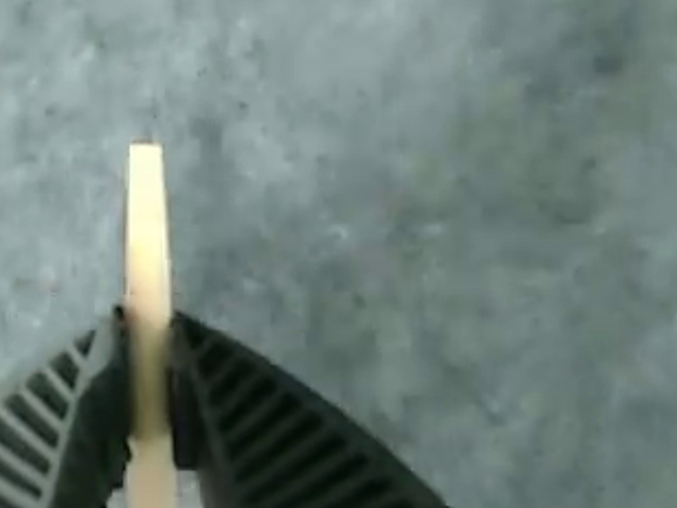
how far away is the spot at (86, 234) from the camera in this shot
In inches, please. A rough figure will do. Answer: Depth: 5 inches.
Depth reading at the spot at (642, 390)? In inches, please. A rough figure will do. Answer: 6 inches, roughly.
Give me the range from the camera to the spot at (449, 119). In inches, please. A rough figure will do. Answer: About 6 inches from the camera.
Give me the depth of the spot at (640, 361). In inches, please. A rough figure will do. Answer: About 6 inches from the camera.
